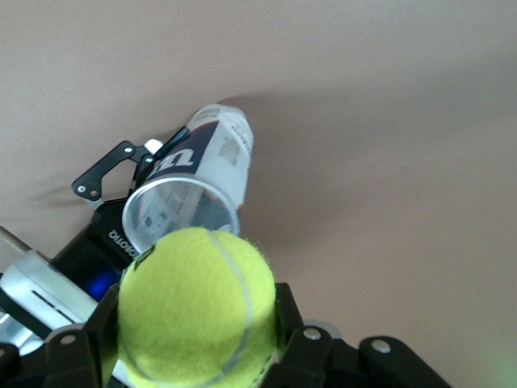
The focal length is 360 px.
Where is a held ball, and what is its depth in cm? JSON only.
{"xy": [196, 306], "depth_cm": 11.4}
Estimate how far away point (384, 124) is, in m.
0.392
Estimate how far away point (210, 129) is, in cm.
30.7
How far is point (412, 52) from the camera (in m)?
0.362
